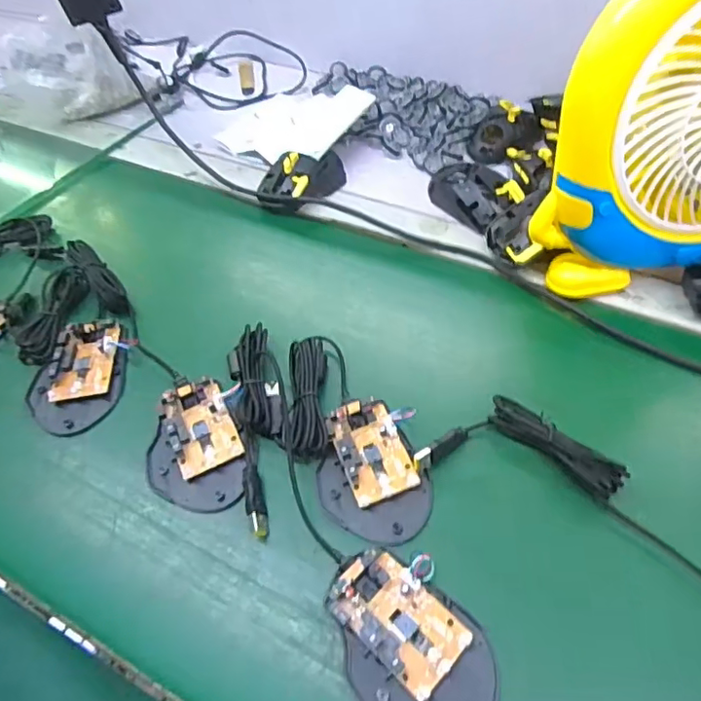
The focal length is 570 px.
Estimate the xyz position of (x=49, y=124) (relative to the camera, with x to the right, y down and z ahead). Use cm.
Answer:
(-38.4, -29.2, 75.6)

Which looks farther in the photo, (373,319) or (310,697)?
(373,319)

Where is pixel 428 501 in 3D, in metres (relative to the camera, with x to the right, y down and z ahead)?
(0.053, 0.101, 0.386)

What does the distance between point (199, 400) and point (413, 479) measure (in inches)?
6.81

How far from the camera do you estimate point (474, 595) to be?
0.342 metres

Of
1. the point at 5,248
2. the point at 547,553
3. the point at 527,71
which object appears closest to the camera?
the point at 547,553

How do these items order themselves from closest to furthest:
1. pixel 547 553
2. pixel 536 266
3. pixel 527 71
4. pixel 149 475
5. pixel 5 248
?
pixel 547 553 → pixel 149 475 → pixel 536 266 → pixel 5 248 → pixel 527 71

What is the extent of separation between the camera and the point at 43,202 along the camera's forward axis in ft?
2.133

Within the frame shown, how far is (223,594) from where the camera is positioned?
36.5 centimetres

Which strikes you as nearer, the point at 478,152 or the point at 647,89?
the point at 647,89

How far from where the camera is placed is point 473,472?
1.308 ft

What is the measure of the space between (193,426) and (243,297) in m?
0.148

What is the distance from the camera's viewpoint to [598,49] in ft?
1.217

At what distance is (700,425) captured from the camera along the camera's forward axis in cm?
61.1

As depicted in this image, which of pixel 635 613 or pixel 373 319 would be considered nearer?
pixel 635 613

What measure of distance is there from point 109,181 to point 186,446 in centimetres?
39.9

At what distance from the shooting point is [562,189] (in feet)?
1.426

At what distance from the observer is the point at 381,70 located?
753mm

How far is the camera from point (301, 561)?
1.216 ft

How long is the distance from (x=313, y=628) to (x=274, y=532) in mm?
66

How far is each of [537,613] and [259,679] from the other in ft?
0.537

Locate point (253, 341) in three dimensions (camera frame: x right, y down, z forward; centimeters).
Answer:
(-7.8, -0.8, 47.4)

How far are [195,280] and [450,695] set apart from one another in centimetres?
40.0
